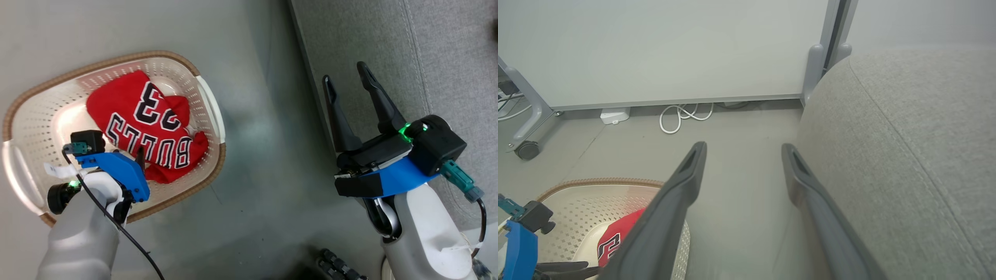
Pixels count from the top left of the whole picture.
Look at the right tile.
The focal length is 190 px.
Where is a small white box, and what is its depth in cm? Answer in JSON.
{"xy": [614, 115], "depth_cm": 69.5}
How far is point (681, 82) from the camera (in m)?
0.608
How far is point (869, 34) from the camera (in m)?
0.505
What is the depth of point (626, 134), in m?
0.663
